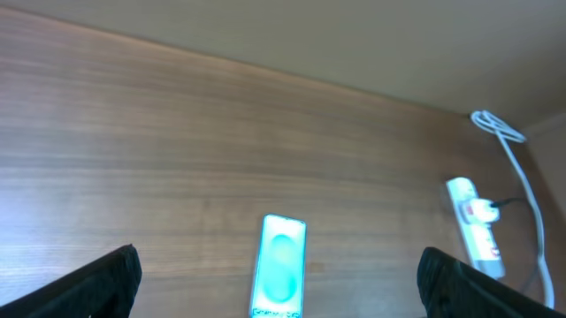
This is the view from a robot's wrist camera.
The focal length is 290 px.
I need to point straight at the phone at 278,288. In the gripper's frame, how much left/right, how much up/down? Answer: left 7 millimetres and down 262 millimetres
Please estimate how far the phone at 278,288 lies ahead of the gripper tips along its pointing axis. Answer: 206 millimetres
